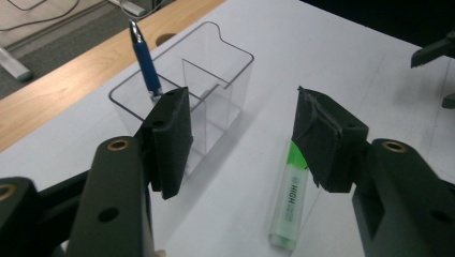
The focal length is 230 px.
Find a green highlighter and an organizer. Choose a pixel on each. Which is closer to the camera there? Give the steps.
Green highlighter: pixel (284, 229), depth ≈ 20.8 cm
Organizer: pixel (188, 61), depth ≈ 24.0 cm
Depths: 20.8 < 24.0
Closer: green highlighter
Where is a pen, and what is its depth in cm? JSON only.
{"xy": [140, 45], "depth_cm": 17.4}
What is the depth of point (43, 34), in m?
1.395
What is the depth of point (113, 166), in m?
0.068
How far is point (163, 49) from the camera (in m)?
0.364
